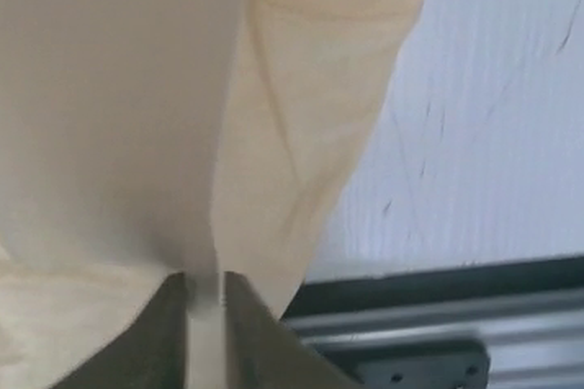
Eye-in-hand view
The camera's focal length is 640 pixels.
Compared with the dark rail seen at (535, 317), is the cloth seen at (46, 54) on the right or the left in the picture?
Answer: left
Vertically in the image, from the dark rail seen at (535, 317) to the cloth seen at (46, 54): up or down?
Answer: up
